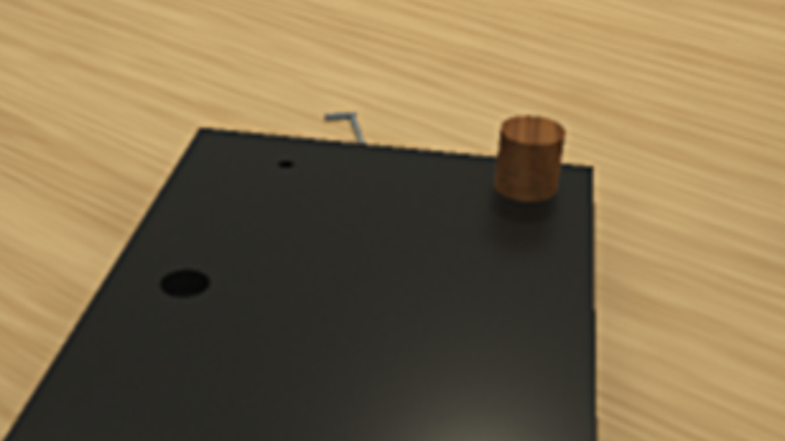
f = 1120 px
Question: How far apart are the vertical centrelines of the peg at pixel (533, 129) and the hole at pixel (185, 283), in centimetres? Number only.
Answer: 12.4

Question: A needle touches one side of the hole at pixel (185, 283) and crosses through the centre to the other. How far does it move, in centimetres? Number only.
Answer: 1.5

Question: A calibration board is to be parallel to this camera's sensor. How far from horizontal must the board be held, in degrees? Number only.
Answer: 59

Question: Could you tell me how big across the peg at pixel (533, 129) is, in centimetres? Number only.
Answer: 2.1

